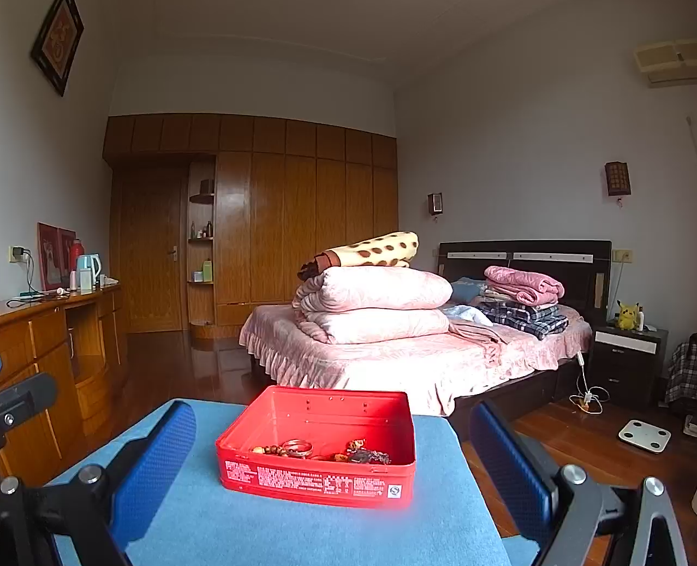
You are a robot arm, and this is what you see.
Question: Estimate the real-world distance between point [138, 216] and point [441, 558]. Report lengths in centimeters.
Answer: It comes to 426.3 centimeters.

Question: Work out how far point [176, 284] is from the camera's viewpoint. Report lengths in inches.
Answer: Point [176, 284] sits about 144.1 inches away.

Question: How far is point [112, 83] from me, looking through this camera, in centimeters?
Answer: 257.2 centimeters.

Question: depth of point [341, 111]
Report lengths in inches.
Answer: I'd estimate 154.9 inches.

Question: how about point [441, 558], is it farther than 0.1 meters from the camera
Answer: yes

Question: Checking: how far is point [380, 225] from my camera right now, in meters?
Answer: About 4.226 meters.

